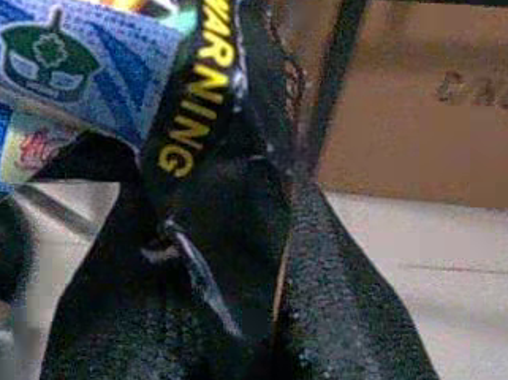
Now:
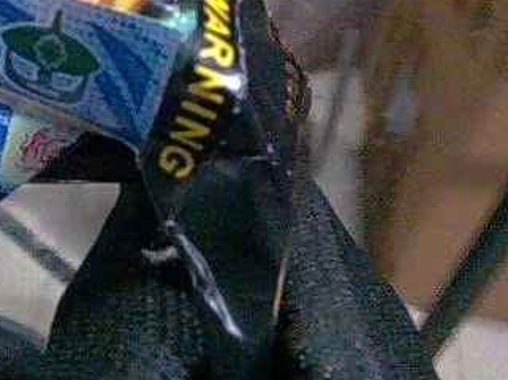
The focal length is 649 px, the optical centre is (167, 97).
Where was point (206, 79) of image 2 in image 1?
moved
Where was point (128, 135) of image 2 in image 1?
on the gripper
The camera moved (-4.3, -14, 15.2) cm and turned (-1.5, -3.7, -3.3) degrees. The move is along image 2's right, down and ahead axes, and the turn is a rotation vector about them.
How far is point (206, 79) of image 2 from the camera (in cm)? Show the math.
Match in image 1: it moved, so can't triangulate
Depth by eye ~ 5.9 cm
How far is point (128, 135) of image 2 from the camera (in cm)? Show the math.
Match in image 1: it moves with the camera, so can't triangulate
Depth by eye ~ 6.3 cm
